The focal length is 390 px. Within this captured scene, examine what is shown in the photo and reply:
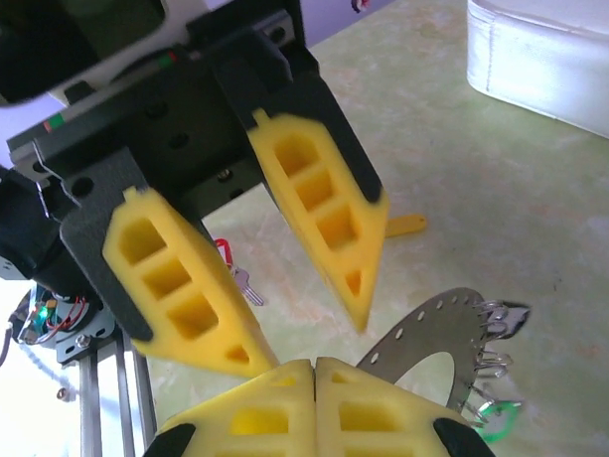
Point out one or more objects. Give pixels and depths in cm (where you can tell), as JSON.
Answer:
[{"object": "yellow key", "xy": [403, 225], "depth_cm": 35.9}, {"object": "keyring", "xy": [428, 326]}, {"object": "green key", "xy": [495, 422], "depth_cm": 25.1}]

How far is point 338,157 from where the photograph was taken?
106 mm

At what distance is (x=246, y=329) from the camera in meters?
0.10

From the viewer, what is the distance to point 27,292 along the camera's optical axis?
47.8cm

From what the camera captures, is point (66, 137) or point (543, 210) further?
point (543, 210)

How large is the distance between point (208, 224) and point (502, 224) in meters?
0.31

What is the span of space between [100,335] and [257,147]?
0.37m

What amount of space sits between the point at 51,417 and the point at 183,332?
36.4 centimetres

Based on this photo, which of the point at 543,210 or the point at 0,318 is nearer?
the point at 543,210

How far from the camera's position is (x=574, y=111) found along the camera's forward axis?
0.35 meters

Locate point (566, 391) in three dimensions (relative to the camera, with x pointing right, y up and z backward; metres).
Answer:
(0.171, -0.107, -0.249)

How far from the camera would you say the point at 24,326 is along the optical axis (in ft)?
1.38

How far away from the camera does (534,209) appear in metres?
0.33

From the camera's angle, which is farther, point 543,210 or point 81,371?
point 81,371

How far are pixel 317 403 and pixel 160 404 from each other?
12.51 inches

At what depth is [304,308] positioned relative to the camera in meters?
0.34

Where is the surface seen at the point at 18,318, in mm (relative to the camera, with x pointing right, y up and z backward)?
(-335, -105, -450)

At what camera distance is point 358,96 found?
50.0 centimetres
